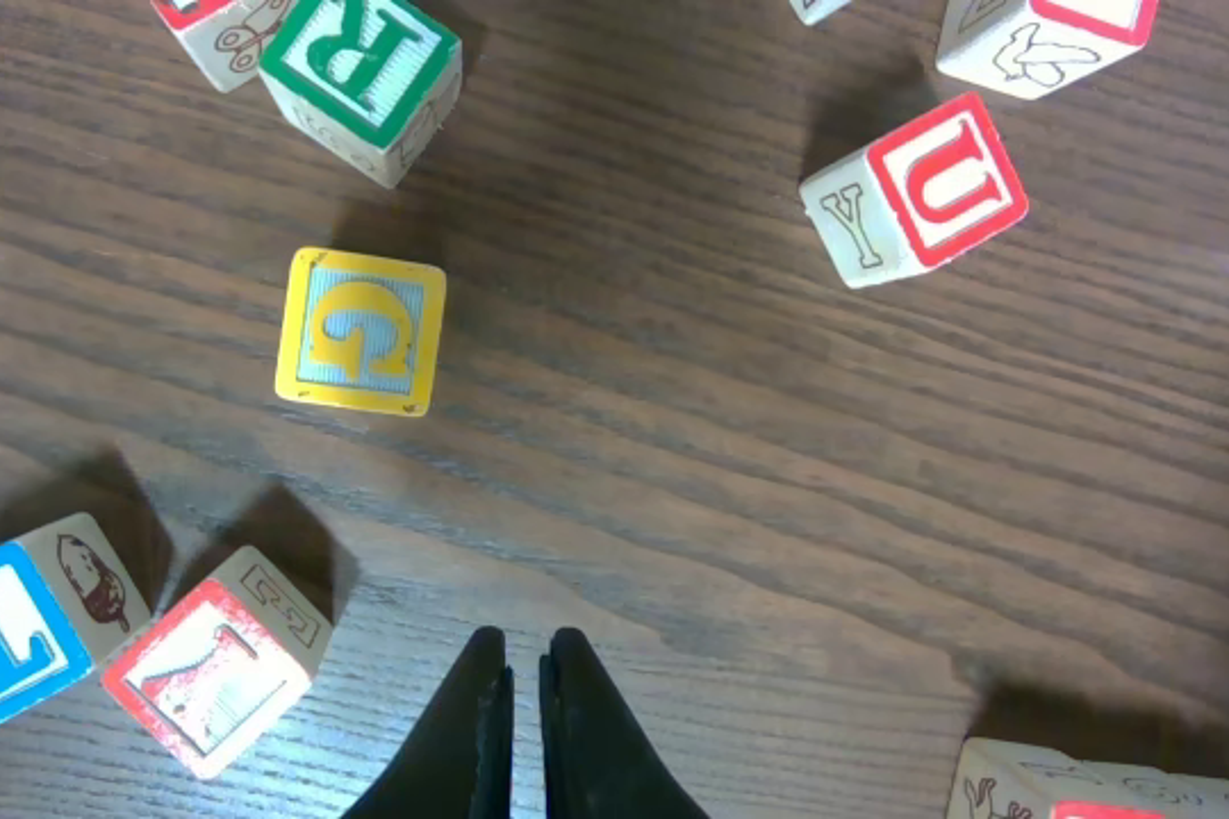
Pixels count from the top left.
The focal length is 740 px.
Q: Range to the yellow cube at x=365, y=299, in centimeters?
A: Its depth is about 14.4 cm.
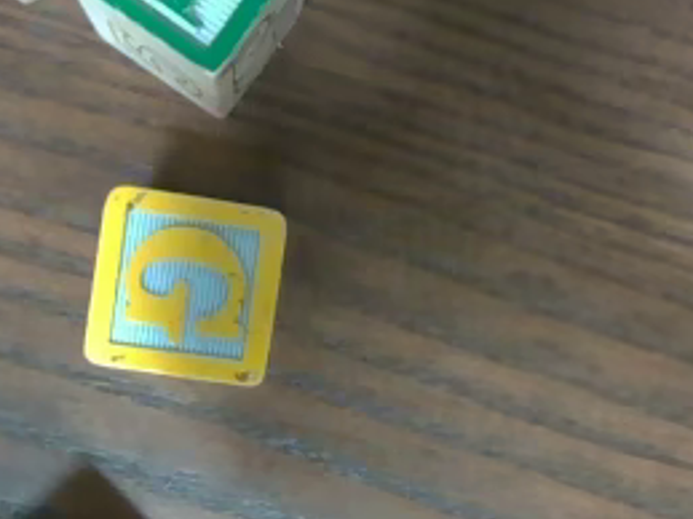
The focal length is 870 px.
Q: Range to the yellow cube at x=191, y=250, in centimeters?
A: Its depth is about 14.4 cm.
